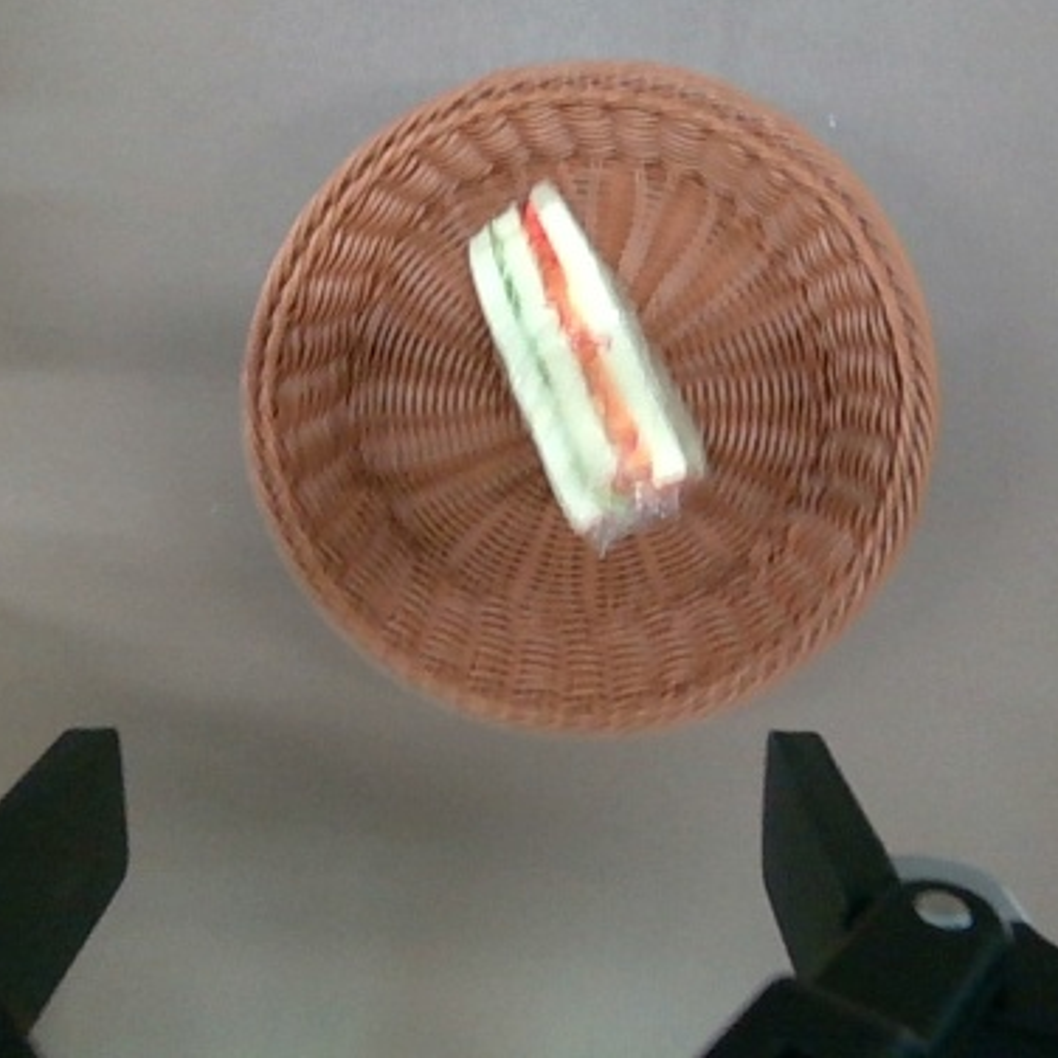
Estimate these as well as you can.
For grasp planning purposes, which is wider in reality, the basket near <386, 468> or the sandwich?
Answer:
basket
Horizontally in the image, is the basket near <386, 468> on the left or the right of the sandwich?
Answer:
left
